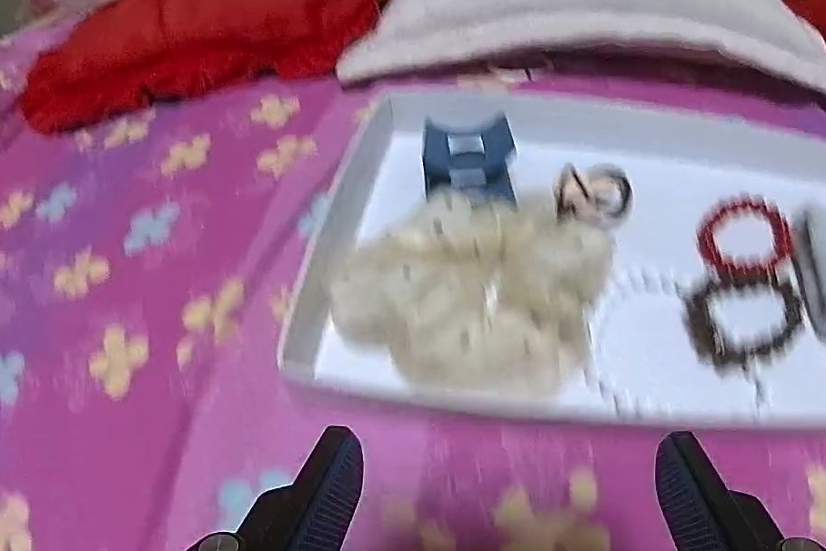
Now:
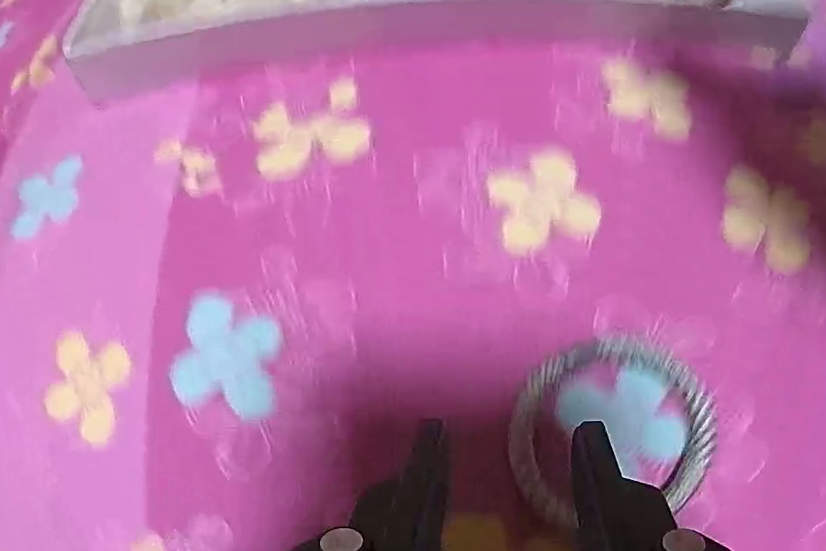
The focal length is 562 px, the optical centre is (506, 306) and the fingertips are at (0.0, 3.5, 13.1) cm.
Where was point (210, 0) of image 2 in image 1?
[450, 346]
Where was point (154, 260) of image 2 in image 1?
out of view
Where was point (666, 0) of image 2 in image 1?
out of view
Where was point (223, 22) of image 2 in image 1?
[478, 404]
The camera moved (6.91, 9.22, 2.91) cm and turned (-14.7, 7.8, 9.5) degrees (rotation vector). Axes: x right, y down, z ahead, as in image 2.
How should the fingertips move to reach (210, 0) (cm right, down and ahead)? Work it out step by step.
In image 1: (450, 346)
Lens distortion: too large to triangulate
Estimated depth: about 18.2 cm
Right of the camera: about -12.1 cm
Down from the camera: about -12.5 cm
Offset = (right, down, depth) - fingertips = (-12.1, -12.5, 18.2) - (0.0, 3.5, 13.1) = (-12.1, -16.0, 5.1) cm
If I closed now, would that point be between the fingertips? no
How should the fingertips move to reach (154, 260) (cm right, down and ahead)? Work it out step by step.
In image 1: out of view, so can't triangulate
Estimated depth: about 16.1 cm
Right of the camera: about -11.8 cm
Down from the camera: about -1.5 cm
Offset = (right, down, depth) - fingertips = (-11.8, -1.5, 16.1) - (0.0, 3.5, 13.1) = (-11.8, -5.0, 3.0) cm
If I closed now, would that point be between the fingertips? no
